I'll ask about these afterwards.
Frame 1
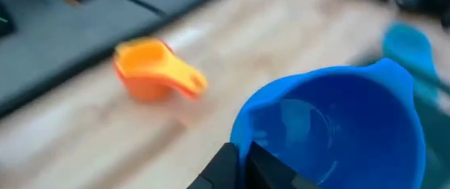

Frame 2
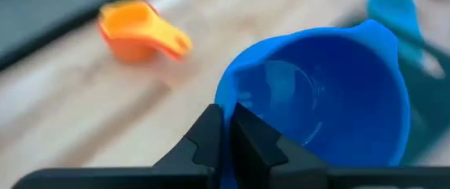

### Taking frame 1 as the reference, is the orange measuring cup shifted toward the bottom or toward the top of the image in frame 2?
toward the top

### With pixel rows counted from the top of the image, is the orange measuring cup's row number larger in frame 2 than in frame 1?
no

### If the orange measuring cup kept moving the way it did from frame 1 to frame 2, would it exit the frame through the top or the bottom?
the top

